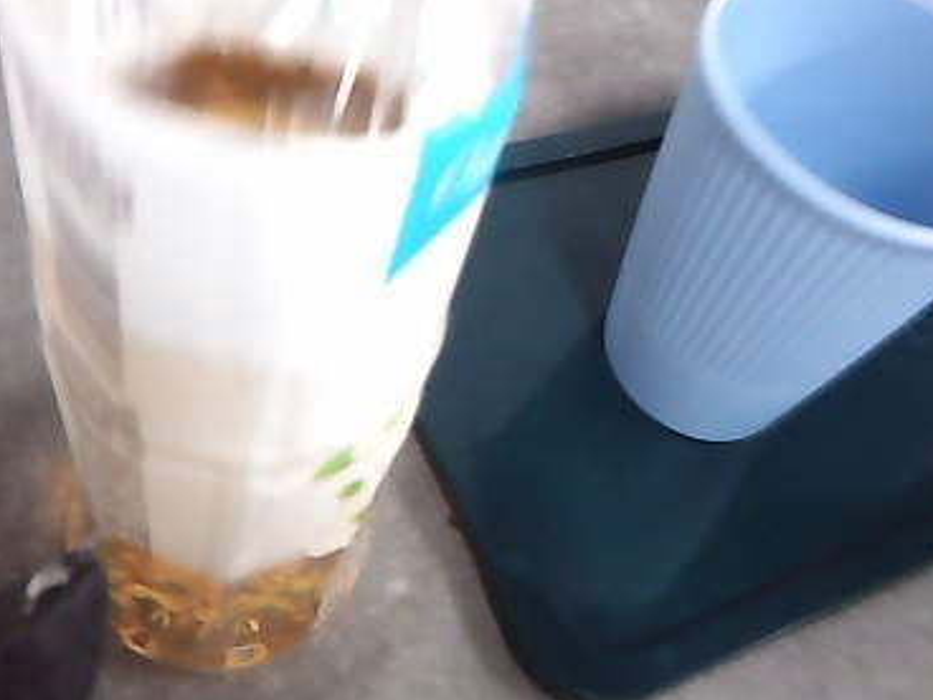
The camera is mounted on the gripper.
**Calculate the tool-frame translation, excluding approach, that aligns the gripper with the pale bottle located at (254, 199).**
3.2 centimeters left / 3.7 centimeters up

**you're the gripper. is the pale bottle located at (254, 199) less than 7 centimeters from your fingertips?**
Yes

